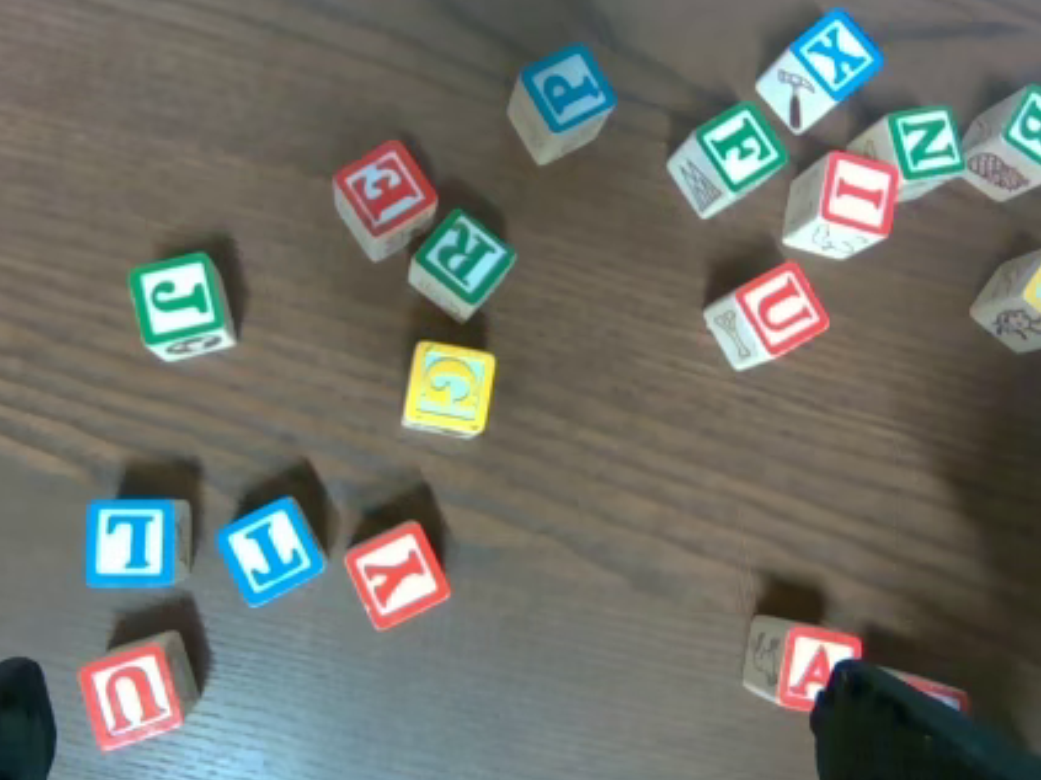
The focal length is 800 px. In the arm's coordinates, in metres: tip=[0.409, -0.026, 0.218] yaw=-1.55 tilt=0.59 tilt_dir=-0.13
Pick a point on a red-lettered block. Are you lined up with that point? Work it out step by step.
Red-lettered block: at (397, 572)
Going straight down, the gripper lands at: (368, 587)
Offset right in the image ~ 0.010 m
Offset up in the image ~ 0.006 m
Image right, in the arm's axes = (cos(yaw), sin(yaw)) = (cos(-1.55), sin(-1.55)) = (0.021, -1.000)
Image up, in the arm's axes = (-sin(yaw), cos(yaw)) = (1.000, 0.021)
Move = offset right * image right + offset up * image up = 0.010 * (0.021, -1.000) + 0.006 * (1.000, 0.021) = (0.006, -0.010) m
Goal = tip + move = (0.409, -0.026) + (0.006, -0.010) = (0.415, -0.036) m
Distance to move = sqrt(0.006**2 + (-0.010)**2) = 0.012 m
Lined up (within 0.02 m)? 0.012 < 0.02, so yes
